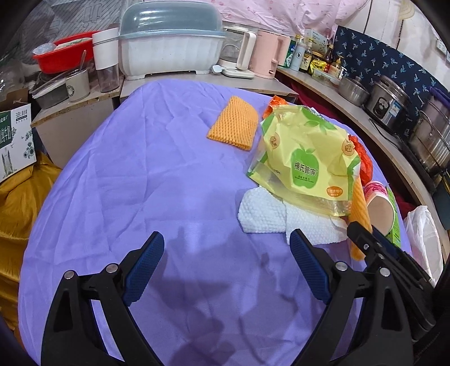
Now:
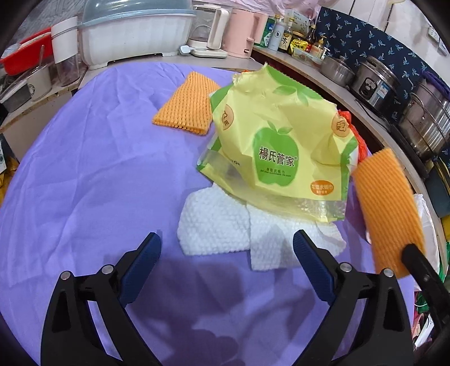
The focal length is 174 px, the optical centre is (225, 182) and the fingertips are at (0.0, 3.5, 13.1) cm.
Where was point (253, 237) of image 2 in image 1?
[288, 222]
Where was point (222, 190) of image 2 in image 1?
[267, 190]
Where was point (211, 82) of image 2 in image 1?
[249, 106]
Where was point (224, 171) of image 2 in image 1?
[267, 177]
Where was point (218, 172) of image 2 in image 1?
[263, 178]
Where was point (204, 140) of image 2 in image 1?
[249, 154]
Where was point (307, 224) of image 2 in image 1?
[323, 217]
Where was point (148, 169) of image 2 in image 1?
[211, 173]
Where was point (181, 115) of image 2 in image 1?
[231, 133]
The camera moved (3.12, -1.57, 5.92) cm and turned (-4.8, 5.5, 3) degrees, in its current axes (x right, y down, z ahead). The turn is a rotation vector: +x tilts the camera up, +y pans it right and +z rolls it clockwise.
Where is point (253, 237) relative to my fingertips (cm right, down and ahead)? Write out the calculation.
Same point in image 1: (288, 222)
Lens distortion: small
Without the rotation = (288, 222) rotated by (4.8, -5.5, -3) degrees = (270, 203)
Disparity in y = 203 − 237 = -34 px
Pixels from centre = 203 − 182 = 21 px
Depth = (focal length × move down − pixels from centre × move ahead) ÷ disparity = (174 × (-1.57) − 21 × 5.92) ÷ (-34) = (-273.18 − 124.32) ÷ (-34) = -397.5 ÷ (-34) = 11.7 cm
Right of the camera = (x − centre x) × depth ÷ focal length = (253 − 225) × 11.7 ÷ 174 = 1.9 cm
Down from the camera = (y − centre y) × depth ÷ focal length = (237 − 182) × 11.7 ÷ 174 = 3.7 cm
Offset = (right, down, depth) − fingertips = (1.9, 3.7, 11.7) − (0.0, 3.5, 13.1) = (1.9, 0.2, -1.4) cm
Is that point where the fingertips would close? yes
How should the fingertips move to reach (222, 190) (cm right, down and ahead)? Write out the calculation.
Same point in image 1: (267, 190)
Lens distortion: small
Without the rotation = (267, 190) rotated by (4.8, -5.5, -3) degrees = (250, 174)
Disparity in x = 250 − 222 = 28 px
Pixels from centre = 250 − 225 = 25 px
Depth = (focal length × move right − pixels from centre × move ahead) ÷ disparity = (174 × 3.12 − 25 × 5.92) ÷ 28 = (542.88 − 148) ÷ 28 = 394.88 ÷ 28 = 14.1 cm
Right of the camera = (x − centre x) × depth ÷ focal length = (222 − 225) × 14.1 ÷ 174 = -0.2 cm
Down from the camera = (y − centre y) × depth ÷ focal length = (190 − 182) × 14.1 ÷ 174 = 0.6 cm
Offset = (right, down, depth) − fingertips = (-0.2, 0.6, 14.1) − (0.0, 3.5, 13.1) = (-0.2, -2.9, 1.0) cm
Is that point where the fingertips would close? no
